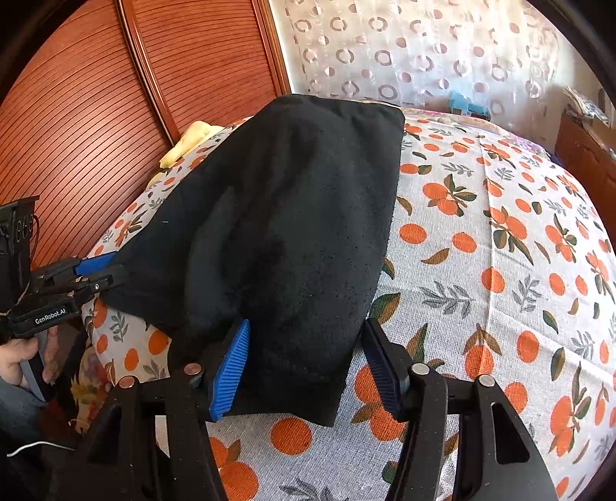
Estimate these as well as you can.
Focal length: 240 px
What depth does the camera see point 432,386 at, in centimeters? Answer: Estimated at 6.2 centimeters.
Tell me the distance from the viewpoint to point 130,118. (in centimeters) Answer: Around 50.9 centimeters.
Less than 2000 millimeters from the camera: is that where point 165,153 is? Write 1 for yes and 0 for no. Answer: 1
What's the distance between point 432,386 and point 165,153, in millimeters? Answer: Somewhere around 925 millimeters.
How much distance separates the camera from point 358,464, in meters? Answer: Somewhere near 0.087 meters.
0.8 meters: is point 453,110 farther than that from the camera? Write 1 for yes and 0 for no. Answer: 1
